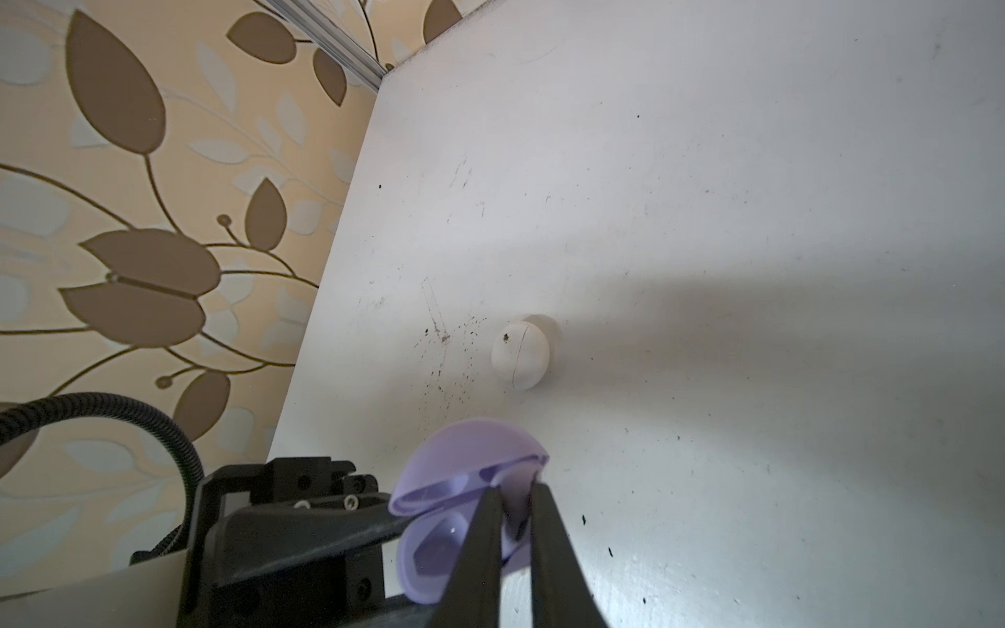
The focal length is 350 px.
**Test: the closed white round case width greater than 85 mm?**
nope

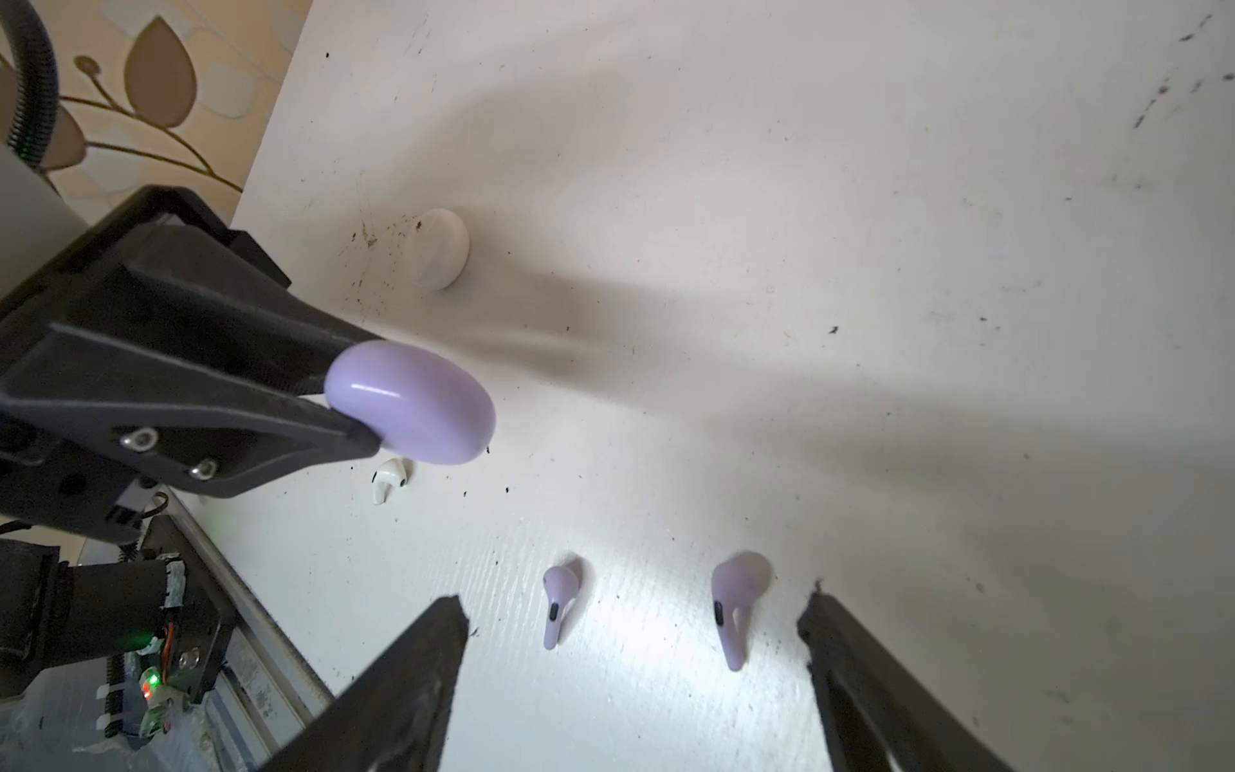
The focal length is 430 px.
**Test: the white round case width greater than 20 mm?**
yep

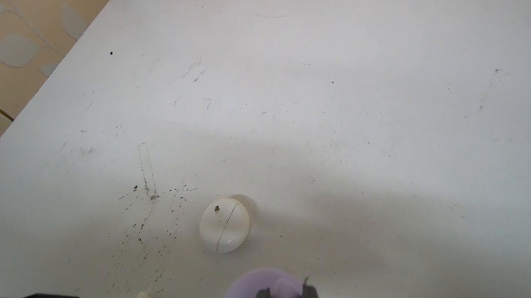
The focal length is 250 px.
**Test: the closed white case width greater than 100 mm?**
nope

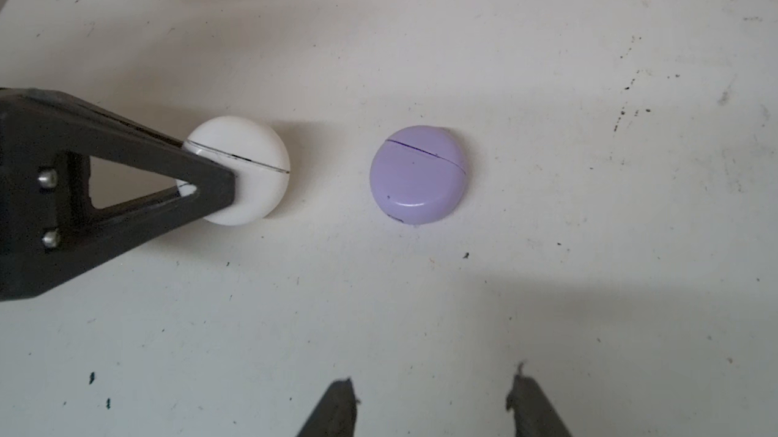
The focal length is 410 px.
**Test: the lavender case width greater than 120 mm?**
nope

